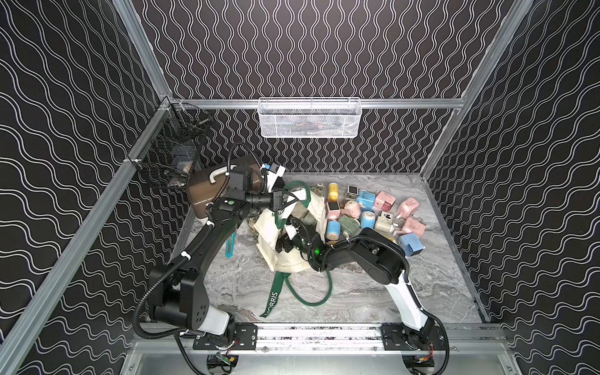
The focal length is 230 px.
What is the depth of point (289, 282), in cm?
87.4
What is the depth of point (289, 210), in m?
0.750
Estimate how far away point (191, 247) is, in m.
0.485
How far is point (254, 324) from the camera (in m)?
0.789
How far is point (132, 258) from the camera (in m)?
0.755
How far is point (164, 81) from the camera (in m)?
0.885
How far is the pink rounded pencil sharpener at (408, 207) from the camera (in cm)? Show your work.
Endpoints: (399, 216), (416, 198)
Real span: about 10.4 cm
Span in pixels = sqrt((416 - 399)^2 + (216 - 198)^2) = 25 px
Distance = focal length * real span / span in pixels = 230 * 10.4 / 25 = 95.7 cm
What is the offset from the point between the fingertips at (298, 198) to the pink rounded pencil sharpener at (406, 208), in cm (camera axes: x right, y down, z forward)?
46.2, 4.4, 24.5
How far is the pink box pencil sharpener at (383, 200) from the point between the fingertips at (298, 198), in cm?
48.2
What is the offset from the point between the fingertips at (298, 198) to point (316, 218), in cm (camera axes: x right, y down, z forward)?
5.8, 6.9, 1.7
